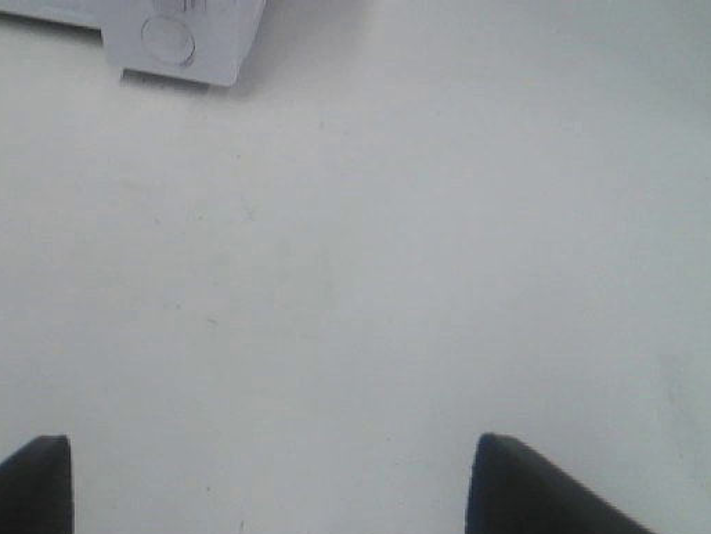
does the gripper need to shift left to line up with the round button
(yes/no)
yes
Moving forward 24 inches along where it's aimed, does the hand stay short of the round button? (yes/no)
no
